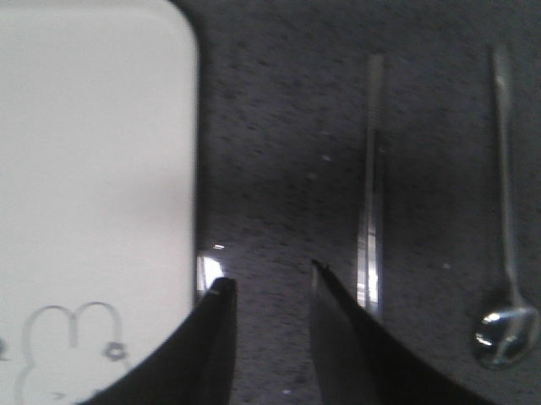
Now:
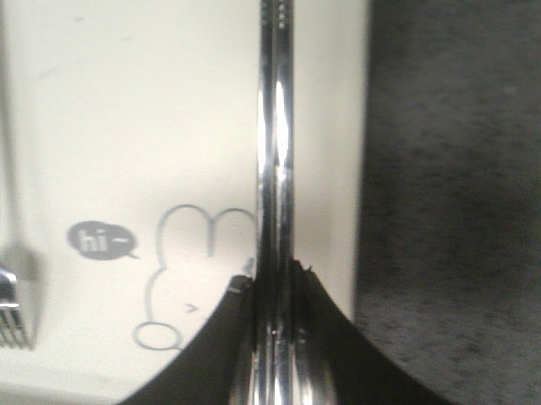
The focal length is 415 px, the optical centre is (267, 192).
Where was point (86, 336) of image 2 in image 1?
out of view
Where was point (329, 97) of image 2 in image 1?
[163, 202]
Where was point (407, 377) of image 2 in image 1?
on the gripper
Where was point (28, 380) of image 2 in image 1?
out of view
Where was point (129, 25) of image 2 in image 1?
out of view
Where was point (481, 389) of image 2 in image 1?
out of view
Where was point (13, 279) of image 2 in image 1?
out of view
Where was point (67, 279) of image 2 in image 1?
out of view
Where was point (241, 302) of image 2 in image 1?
on the gripper
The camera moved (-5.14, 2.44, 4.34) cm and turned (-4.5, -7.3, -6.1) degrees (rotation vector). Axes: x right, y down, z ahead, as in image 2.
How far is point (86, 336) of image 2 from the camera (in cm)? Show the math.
Match in image 1: out of view, so can't triangulate
Estimated depth: about 19.7 cm
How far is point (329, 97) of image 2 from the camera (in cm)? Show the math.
Match in image 1: (163, 202)
Lens distortion: small
Corrected for the turn = (163, 202) rotated by (4.5, 7.3, 6.1) degrees = (219, 161)
Shift in x = 219 - 329 = -110 px
Pixels from centre = 219 - 267 = -48 px
Depth = (focal length * move right - pixels from centre * move ahead) / shift = (415 * (-5.14) - (-48) * 4.34) / (-110) = (-2133.1 - (-208.32)) / (-110) = -1924.78 / (-110) = 17.5 cm
